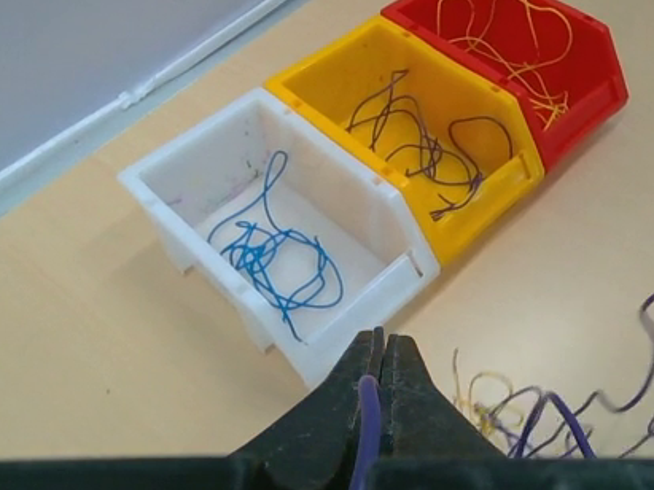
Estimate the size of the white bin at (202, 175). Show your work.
Real size ≈ 18.4 cm
Opposite edges: (188, 130), (382, 323)
Size in the image = √((382 - 188)² + (323 - 130)²) = 274 px
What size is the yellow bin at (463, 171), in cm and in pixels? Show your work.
Real size ≈ 18.1 cm
Opposite edges: (339, 40), (507, 209)
Size in the image = √((507 - 339)² + (209 - 40)²) = 238 px
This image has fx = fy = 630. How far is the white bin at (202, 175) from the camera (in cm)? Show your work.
Distance = focal length · real size / size in the image = 630 · 18.4 / 274 = 42.3 cm
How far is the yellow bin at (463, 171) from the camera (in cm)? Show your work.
Distance = focal length · real size / size in the image = 630 · 18.1 / 238 = 47.9 cm
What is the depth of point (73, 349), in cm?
41.6
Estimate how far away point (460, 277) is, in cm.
45.9
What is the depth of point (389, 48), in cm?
49.2
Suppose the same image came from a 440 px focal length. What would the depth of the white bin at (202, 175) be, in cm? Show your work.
Distance = focal length · real size / size in the image = 440 · 18.4 / 274 = 29.5 cm
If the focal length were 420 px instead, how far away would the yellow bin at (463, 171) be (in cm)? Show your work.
Distance = focal length · real size / size in the image = 420 · 18.1 / 238 = 31.9 cm
